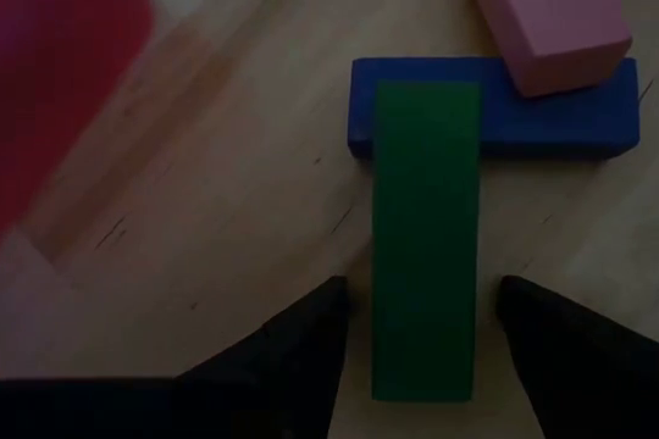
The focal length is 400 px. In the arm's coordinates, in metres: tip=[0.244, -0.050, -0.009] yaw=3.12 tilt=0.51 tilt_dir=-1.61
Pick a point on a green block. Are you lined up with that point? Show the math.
Green block: pixel (422, 220)
Going straight down, the gripper lands at: (426, 292)
Offset right in the picture: about -0.002 m
Offset up in the picture: about 0.017 m
Picture right, in the arm's axes = (cos(yaw), sin(yaw)) = (cos(3.12), sin(3.12)) = (-1.000, 0.022)
Picture up, in the arm's axes = (-sin(yaw), cos(yaw)) = (-0.022, -1.000)
Move = offset right * picture right + offset up * picture up = -0.002 * (-1.000, 0.022) + 0.017 * (-0.022, -1.000) = (0.002, -0.017) m
Goal = tip + move = (0.244, -0.050) + (0.002, -0.017) = (0.246, -0.067) m
Length of the move = sqrt(0.002^2 + (-0.017)^2) = 0.017 m
Lined up (within 0.02 m)? 0.017 < 0.02, so yes
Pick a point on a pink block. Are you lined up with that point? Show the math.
Pink block: pixel (552, 35)
Going straight down, the gripper lands at: (426, 292)
Offset right in the picture: about 0.027 m
Offset up in the picture: about 0.059 m
Picture right, in the arm's axes = (cos(yaw), sin(yaw)) = (cos(3.12), sin(3.12)) = (-1.000, 0.022)
Picture up, in the arm's axes = (-sin(yaw), cos(yaw)) = (-0.022, -1.000)
Move = offset right * picture right + offset up * picture up = 0.027 * (-1.000, 0.022) + 0.059 * (-0.022, -1.000) = (-0.028, -0.058) m
Goal = tip + move = (0.244, -0.050) + (-0.028, -0.058) = (0.216, -0.108) m
Length of the move = sqrt((-0.028)^2 + (-0.058)^2) = 0.064 m
Lined up (within 0.02 m)? 0.064 >= 0.02, so no
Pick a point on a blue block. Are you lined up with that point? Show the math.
Blue block: pixel (547, 116)
Going straight down, the gripper lands at: (426, 292)
Offset right in the picture: about 0.031 m
Offset up in the picture: about 0.046 m
Picture right, in the arm's axes = (cos(yaw), sin(yaw)) = (cos(3.12), sin(3.12)) = (-1.000, 0.022)
Picture up, in the arm's axes = (-sin(yaw), cos(yaw)) = (-0.022, -1.000)
Move = offset right * picture right + offset up * picture up = 0.031 * (-1.000, 0.022) + 0.046 * (-0.022, -1.000) = (-0.032, -0.045) m
Goal = tip + move = (0.244, -0.050) + (-0.032, -0.045) = (0.212, -0.095) m
Length of the move = sqrt((-0.032)^2 + (-0.045)^2) = 0.055 m
Lined up (within 0.02 m)? 0.055 >= 0.02, so no
